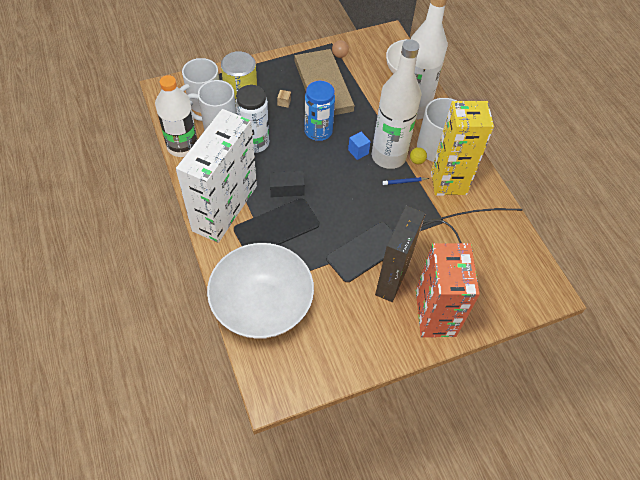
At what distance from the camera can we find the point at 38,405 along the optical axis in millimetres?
1797

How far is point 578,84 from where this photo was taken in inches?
100.15

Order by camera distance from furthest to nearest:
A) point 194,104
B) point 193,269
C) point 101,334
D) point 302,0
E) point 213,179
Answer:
point 302,0
point 193,269
point 101,334
point 194,104
point 213,179

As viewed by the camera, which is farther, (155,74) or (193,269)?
(155,74)

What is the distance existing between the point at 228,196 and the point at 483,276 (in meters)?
0.51

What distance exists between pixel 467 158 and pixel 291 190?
352mm

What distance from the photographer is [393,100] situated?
3.901 ft

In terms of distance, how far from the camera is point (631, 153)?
2.36 meters

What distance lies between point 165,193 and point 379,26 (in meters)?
0.99

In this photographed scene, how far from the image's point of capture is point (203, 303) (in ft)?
6.50

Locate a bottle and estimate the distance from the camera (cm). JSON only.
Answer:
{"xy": [175, 118], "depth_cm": 125.0}

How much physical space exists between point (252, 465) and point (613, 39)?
2261mm

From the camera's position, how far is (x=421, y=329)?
3.754ft

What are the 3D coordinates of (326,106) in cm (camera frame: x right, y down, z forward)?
(1.3, -27.2, 129.2)

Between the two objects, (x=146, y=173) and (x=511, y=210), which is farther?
(x=146, y=173)

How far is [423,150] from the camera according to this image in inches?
52.70

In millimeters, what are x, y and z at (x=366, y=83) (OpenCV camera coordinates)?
(109, -366, 1483)

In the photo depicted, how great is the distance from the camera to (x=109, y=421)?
178.1 cm
